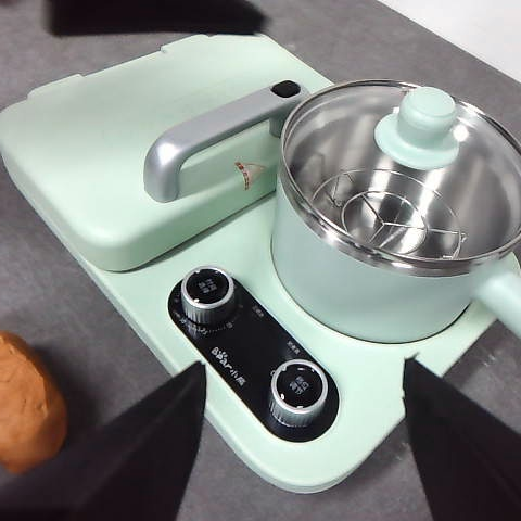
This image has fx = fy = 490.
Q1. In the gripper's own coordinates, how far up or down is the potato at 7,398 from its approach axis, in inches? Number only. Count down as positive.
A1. 4.1

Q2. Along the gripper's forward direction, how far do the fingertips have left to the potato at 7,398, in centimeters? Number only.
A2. 13.0

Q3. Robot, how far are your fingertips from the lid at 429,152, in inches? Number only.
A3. 7.4

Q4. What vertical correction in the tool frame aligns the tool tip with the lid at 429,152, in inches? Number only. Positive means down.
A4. -1.1

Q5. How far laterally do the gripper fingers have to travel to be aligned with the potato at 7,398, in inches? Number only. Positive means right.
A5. -6.7

